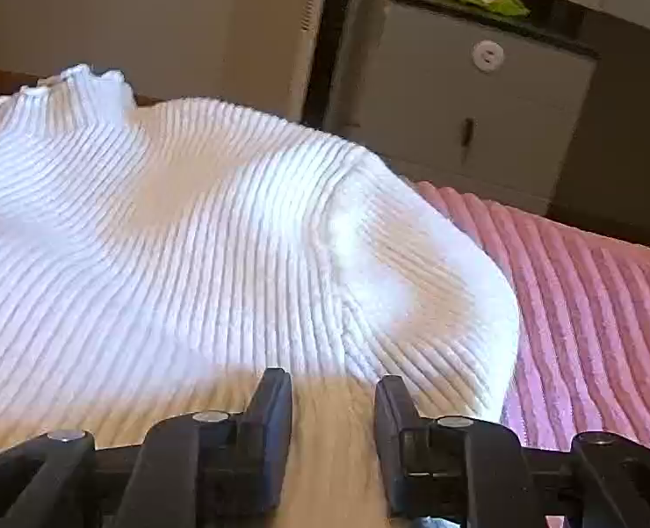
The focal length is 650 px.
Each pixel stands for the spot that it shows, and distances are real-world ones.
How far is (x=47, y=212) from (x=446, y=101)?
1073 millimetres

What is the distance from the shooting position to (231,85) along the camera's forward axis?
169.9cm

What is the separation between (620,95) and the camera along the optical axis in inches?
58.81

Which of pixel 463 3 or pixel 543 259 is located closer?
pixel 543 259

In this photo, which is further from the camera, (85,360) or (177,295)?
(177,295)

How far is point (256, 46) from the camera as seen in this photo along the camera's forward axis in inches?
64.51

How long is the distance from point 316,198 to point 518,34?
1.041 m

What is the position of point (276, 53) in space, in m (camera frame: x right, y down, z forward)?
(-0.127, -0.545, 1.641)

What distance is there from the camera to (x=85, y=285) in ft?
0.491

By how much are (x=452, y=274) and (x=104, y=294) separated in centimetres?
8.8

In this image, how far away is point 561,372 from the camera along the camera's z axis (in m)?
0.230

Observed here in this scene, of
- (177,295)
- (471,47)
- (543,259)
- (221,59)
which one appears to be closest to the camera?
(177,295)

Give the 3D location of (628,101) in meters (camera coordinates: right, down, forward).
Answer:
(0.766, -0.405, 1.497)

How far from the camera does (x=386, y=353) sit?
148 millimetres

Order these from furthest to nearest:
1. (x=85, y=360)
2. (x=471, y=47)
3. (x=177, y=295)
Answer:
(x=471, y=47) > (x=177, y=295) > (x=85, y=360)

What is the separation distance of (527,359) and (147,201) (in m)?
0.146

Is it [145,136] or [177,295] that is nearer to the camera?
[177,295]

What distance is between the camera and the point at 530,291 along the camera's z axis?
0.280 m

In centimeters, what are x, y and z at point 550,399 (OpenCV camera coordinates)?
(7.8, 4.7, 21.5)

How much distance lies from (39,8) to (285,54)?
732mm

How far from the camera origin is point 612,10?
104.9 cm

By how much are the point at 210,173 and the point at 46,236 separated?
61 mm

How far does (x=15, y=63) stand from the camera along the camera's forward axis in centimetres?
172.9
